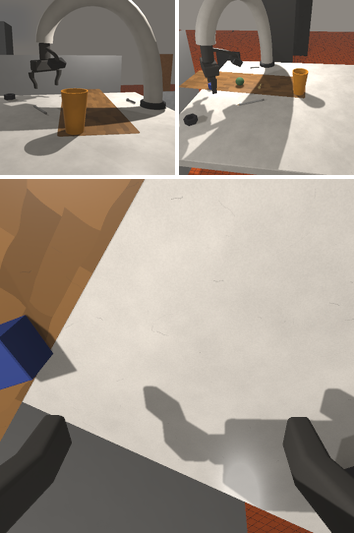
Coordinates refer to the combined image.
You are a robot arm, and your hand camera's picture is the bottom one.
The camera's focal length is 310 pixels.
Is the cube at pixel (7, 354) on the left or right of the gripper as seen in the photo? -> Left.
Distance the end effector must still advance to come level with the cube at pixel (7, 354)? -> About 3.0 cm.
